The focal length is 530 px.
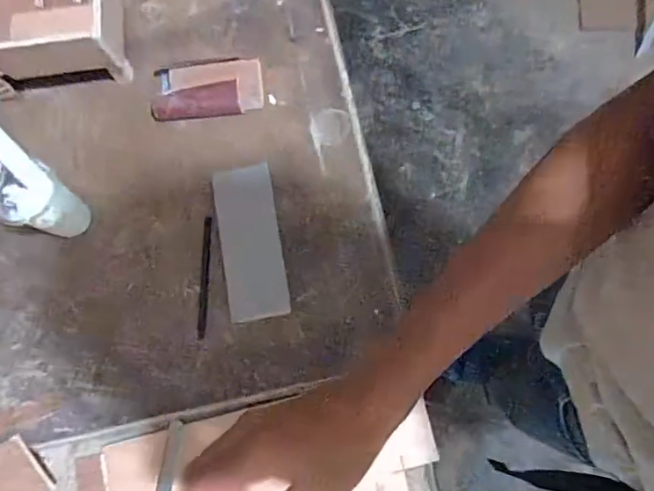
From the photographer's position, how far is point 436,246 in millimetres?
577

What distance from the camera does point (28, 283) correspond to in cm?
61.3

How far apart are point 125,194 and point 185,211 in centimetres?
7.4

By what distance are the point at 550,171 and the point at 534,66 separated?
1380 mm

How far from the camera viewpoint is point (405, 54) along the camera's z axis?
161.8cm

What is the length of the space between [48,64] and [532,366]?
1.999ft

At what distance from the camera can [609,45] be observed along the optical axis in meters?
1.60

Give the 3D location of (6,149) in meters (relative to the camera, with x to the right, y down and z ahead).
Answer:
(-0.302, -0.090, 0.523)

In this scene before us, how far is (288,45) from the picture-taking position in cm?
66.2

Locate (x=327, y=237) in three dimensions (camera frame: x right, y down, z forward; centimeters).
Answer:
(0.1, -0.8, 59.4)

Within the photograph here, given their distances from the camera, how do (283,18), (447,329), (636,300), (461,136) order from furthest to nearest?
(461,136) → (283,18) → (447,329) → (636,300)

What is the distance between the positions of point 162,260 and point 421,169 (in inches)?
41.74

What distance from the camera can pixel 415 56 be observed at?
63.58 inches

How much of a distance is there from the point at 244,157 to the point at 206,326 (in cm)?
19.5

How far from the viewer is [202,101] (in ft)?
2.07

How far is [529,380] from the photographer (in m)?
0.53

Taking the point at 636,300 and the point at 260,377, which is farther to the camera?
the point at 260,377

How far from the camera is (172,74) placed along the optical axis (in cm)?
64.3

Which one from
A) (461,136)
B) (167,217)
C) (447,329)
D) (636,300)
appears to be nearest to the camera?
(636,300)

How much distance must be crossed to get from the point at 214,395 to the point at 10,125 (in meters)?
0.39

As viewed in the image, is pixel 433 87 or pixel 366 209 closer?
pixel 366 209

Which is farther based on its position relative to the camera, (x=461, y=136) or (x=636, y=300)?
(x=461, y=136)

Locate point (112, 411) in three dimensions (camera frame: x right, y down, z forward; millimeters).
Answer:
(-227, 175, 561)
